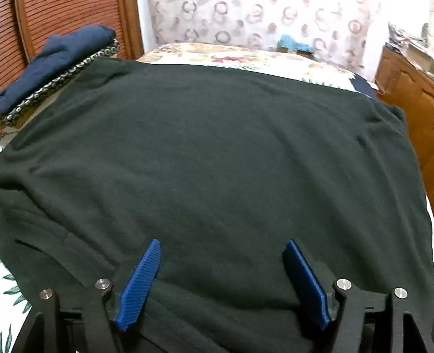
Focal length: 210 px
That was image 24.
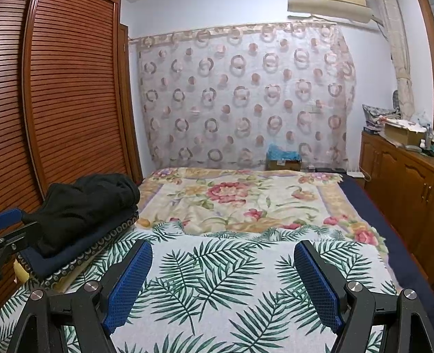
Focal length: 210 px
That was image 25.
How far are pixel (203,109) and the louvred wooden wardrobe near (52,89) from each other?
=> about 1.46 meters
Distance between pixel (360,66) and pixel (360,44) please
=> about 0.24 meters
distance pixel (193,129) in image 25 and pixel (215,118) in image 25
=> about 0.24 meters
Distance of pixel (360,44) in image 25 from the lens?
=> about 1.48 meters
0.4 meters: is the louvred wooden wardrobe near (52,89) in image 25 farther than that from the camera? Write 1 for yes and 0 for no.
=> 1
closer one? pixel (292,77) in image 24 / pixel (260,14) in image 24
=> pixel (292,77) in image 24
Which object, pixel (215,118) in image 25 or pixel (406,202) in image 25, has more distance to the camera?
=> pixel (215,118) in image 25
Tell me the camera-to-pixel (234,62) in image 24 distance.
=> about 1.10 meters
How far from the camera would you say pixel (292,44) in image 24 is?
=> about 1.51 meters
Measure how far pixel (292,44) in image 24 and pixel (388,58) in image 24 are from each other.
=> about 0.91 meters
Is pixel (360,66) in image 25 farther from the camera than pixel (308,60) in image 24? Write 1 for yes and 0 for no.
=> 1
